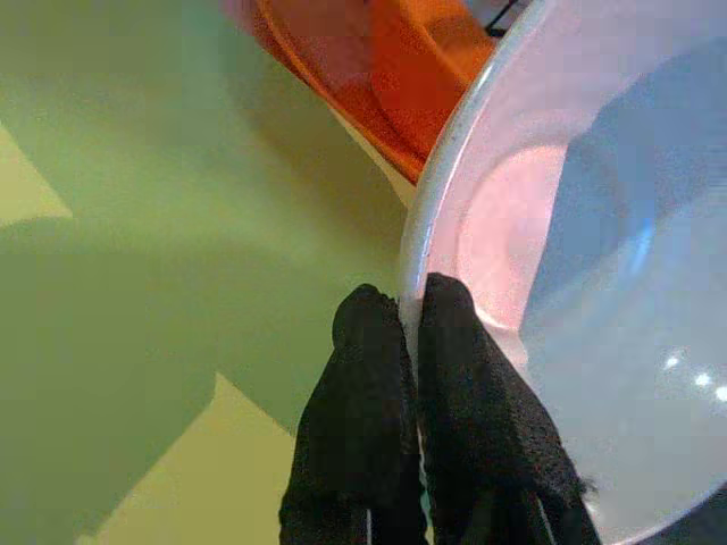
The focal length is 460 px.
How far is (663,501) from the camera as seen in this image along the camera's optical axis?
14.7 centimetres

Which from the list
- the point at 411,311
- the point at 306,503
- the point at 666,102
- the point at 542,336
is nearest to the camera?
the point at 306,503

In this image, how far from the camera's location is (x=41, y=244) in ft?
0.362

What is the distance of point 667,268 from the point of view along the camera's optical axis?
0.166m

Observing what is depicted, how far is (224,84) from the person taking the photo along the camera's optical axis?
7.27 inches

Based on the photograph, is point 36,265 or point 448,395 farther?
point 36,265

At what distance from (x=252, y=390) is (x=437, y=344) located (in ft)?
0.224

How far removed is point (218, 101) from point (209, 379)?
0.371 feet

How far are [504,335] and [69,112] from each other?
15.2 centimetres

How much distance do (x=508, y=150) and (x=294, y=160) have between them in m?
0.090

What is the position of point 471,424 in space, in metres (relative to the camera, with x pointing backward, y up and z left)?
(-0.062, -0.020, -0.014)

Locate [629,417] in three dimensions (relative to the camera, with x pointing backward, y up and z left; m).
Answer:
(-0.165, -0.050, -0.096)

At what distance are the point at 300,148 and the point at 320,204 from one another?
30 millimetres

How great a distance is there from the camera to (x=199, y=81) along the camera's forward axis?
0.176 m

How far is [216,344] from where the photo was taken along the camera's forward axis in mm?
124

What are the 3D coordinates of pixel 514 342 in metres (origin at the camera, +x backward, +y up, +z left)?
(-0.157, -0.022, -0.051)

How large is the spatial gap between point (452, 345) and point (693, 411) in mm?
145

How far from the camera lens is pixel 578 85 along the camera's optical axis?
0.120m

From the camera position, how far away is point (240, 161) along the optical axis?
6.58 inches

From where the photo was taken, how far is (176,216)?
0.138 m

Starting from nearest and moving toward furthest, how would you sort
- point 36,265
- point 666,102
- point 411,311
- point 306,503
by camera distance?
point 306,503 < point 411,311 < point 36,265 < point 666,102

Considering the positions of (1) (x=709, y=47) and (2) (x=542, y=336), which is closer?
(1) (x=709, y=47)

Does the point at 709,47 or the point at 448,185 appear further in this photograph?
the point at 709,47
